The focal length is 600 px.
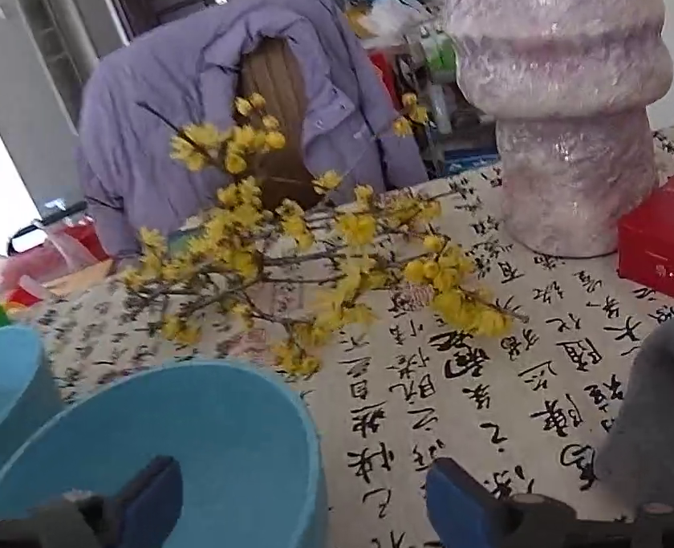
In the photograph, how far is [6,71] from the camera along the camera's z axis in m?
2.485

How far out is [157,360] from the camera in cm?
38.5

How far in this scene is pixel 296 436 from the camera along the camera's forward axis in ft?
0.654

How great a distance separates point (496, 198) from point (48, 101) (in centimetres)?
309.4

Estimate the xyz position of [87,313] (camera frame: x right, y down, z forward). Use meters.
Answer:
(-0.213, 0.031, 0.481)

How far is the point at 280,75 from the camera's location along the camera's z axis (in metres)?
0.923

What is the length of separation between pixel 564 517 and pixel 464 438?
0.177 metres

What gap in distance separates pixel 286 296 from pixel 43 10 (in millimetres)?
3667

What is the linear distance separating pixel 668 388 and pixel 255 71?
2.837 feet

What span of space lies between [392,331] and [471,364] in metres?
0.057

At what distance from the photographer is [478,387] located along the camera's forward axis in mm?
278

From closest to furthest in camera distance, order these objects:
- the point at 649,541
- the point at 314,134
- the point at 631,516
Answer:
the point at 649,541, the point at 631,516, the point at 314,134

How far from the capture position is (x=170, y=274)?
39.0 centimetres

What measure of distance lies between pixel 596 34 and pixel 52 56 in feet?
11.732

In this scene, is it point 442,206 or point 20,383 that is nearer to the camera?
point 20,383

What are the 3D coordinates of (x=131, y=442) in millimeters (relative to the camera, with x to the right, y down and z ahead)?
(-90, 73, 244)

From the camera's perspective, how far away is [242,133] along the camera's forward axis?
0.293 metres

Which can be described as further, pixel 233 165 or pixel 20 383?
pixel 20 383

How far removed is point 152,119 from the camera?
0.961 m

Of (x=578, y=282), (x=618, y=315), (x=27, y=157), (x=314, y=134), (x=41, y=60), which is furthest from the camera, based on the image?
(x=41, y=60)

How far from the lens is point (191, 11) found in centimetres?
414.8

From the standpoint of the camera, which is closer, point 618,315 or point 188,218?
point 618,315

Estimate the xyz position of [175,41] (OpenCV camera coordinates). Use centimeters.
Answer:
(-27.2, -40.6, 95.0)
